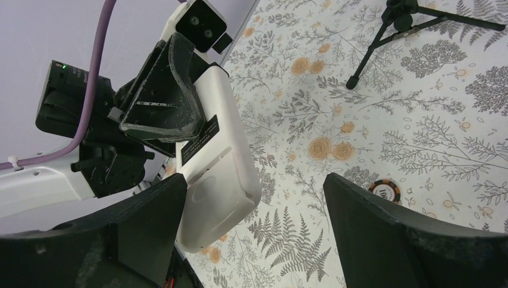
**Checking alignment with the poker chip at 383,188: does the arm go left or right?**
right

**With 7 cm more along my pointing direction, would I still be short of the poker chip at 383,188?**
Yep.

